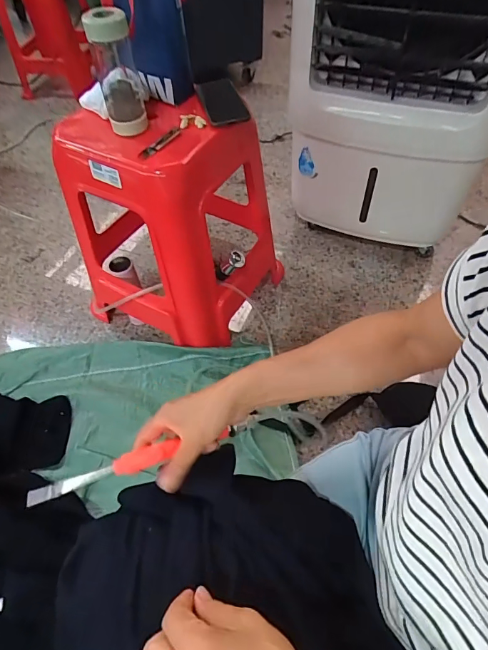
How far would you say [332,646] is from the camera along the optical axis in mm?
354

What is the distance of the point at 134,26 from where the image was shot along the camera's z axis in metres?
0.705

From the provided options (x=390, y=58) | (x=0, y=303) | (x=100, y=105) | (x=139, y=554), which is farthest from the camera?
(x=0, y=303)

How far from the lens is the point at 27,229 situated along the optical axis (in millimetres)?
1281

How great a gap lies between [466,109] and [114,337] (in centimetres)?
94.2

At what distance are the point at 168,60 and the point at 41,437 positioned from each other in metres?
0.777

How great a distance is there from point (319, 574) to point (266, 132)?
1.556m

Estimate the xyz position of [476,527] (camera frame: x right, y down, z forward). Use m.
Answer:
(0.148, 0.129, 0.256)

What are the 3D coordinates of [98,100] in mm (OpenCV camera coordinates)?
(-254, -393, 706)

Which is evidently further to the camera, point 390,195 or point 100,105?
point 390,195

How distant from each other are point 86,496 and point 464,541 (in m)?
0.773

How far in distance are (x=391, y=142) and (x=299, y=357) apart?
0.659m

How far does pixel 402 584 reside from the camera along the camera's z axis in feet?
1.082

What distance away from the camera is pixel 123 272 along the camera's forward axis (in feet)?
3.031

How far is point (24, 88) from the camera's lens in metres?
1.715

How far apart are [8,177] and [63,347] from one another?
0.803m

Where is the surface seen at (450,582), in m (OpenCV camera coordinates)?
(0.153, 0.191, 0.298)

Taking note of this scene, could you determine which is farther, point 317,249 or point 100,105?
point 317,249

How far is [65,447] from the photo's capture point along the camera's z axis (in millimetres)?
871

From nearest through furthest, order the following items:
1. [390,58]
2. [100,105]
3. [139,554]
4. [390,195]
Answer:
[139,554] < [100,105] < [390,58] < [390,195]

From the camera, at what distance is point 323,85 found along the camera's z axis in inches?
34.46

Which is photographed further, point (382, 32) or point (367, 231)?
point (367, 231)

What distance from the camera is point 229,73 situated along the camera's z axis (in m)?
1.713
